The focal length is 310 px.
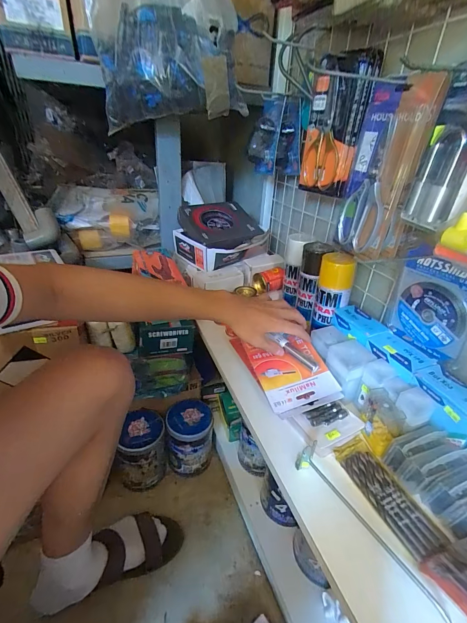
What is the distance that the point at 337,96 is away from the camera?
1.859ft

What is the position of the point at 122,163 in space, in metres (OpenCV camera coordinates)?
(-0.404, -0.539, 1.114)

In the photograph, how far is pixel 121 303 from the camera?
389 mm

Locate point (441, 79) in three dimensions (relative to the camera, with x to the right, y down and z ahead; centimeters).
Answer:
(26.4, -29.4, 38.9)

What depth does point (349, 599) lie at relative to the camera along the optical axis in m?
0.324

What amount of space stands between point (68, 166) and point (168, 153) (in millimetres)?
510

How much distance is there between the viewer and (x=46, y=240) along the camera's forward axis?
31.30 inches

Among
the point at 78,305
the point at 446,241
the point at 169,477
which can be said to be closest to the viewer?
the point at 446,241

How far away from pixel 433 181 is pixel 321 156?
294 millimetres

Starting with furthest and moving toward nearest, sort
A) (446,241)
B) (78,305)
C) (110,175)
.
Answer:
(110,175) > (78,305) > (446,241)

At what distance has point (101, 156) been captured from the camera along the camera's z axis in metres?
1.177

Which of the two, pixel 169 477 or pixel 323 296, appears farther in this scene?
pixel 169 477

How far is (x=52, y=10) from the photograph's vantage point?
656 millimetres

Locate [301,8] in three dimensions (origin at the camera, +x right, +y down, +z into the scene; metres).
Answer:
(0.119, -0.532, 0.537)

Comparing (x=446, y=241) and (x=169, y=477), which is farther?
(x=169, y=477)

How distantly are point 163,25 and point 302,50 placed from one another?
1.158 ft

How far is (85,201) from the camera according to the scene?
2.953 ft

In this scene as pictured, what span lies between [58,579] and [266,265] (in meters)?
0.736

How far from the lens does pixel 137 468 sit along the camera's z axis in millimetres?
715

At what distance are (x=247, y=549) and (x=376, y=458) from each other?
39.8 cm

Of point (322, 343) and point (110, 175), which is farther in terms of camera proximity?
point (110, 175)

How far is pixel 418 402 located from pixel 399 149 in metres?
0.372

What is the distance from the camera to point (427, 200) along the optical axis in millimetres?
383
